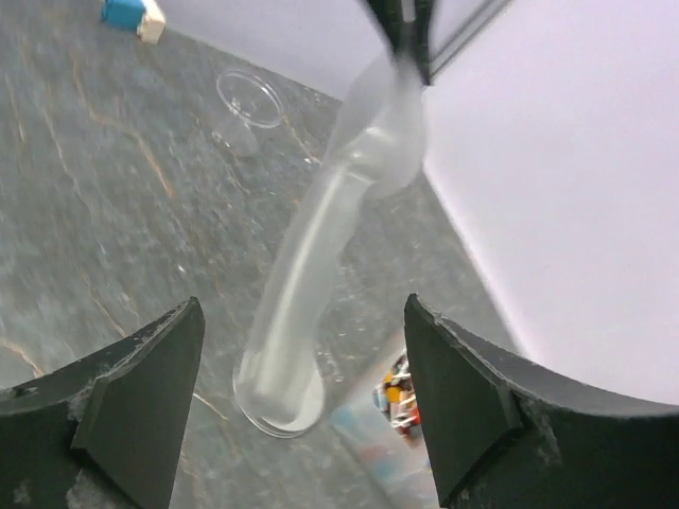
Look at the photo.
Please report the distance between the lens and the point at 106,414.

Roughly 7.4 centimetres from the viewpoint.

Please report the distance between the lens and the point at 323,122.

Roughly 71.6 centimetres from the viewpoint.

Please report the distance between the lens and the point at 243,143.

Roughly 54.7 centimetres from the viewpoint.

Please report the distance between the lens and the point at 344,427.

Roughly 39.3 centimetres from the viewpoint.

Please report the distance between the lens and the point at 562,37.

Roughly 74.9 centimetres from the viewpoint.

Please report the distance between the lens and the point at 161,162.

Roughly 44.0 centimetres from the viewpoint.

